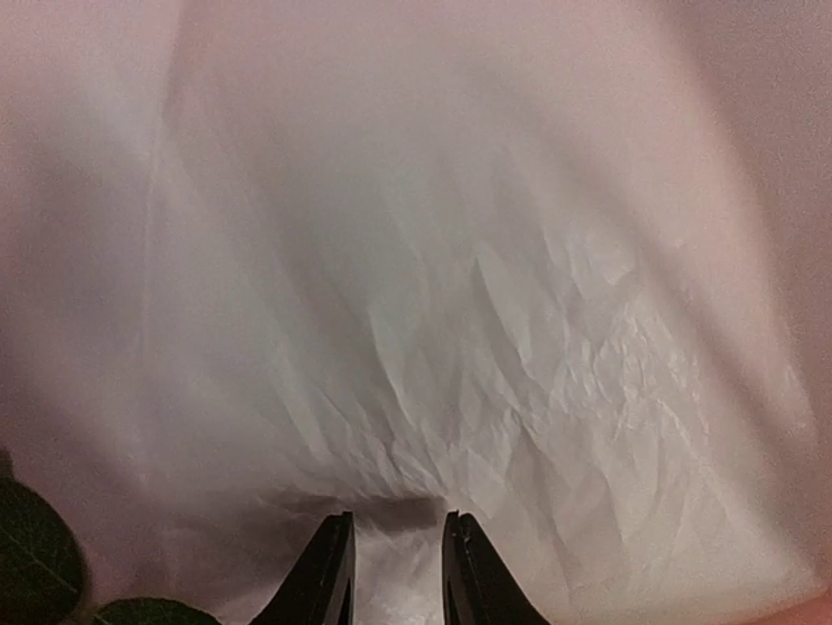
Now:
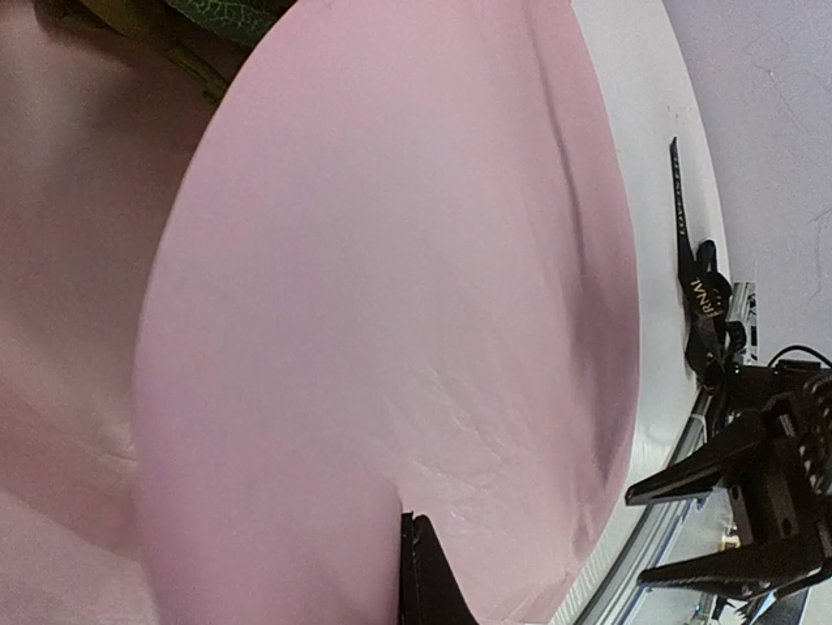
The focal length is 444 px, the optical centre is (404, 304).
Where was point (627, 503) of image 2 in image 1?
moved
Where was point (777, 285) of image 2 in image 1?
out of view
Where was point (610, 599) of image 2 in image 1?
out of view
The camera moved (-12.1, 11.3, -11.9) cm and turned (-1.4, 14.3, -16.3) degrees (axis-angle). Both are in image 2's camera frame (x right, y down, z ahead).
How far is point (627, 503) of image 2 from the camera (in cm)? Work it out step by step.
Same point in image 1: it moved, so can't triangulate
Depth: about 20.0 cm
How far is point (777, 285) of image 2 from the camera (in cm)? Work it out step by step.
Same point in image 1: out of view, so can't triangulate
Depth: about 49.9 cm
